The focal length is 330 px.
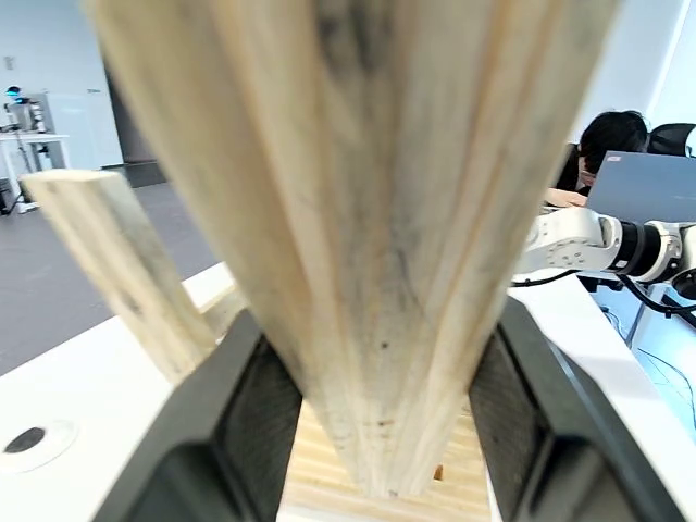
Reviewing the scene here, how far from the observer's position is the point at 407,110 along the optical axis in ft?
0.129

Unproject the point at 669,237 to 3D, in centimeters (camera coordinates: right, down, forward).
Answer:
(30.0, -4.0, 32.4)

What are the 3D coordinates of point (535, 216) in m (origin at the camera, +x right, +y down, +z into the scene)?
(0.027, -0.010, 0.052)

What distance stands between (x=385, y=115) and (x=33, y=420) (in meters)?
0.435

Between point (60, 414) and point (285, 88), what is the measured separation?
42.0cm

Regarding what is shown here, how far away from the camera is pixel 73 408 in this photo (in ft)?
1.048

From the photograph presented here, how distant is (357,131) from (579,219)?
363 millimetres

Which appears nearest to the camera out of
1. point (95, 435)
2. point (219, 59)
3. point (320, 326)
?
point (219, 59)

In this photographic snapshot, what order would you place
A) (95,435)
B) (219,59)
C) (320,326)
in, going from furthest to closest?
1. (95,435)
2. (320,326)
3. (219,59)

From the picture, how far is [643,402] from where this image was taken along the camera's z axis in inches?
13.83

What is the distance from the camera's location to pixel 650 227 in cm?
33.8

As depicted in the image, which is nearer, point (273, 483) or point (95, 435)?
point (273, 483)

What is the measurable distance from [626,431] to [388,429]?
0.049 meters

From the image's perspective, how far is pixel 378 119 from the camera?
40 mm

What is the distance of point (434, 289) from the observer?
2.18 inches

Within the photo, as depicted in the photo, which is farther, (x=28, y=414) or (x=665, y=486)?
(x=28, y=414)

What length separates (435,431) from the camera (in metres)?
0.089

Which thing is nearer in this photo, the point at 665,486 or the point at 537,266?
the point at 665,486

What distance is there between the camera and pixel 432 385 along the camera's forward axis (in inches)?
2.83

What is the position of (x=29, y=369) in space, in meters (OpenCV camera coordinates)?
(-0.368, 0.100, 0.356)

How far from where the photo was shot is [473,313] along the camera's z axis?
60mm

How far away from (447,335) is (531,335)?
1.7 cm
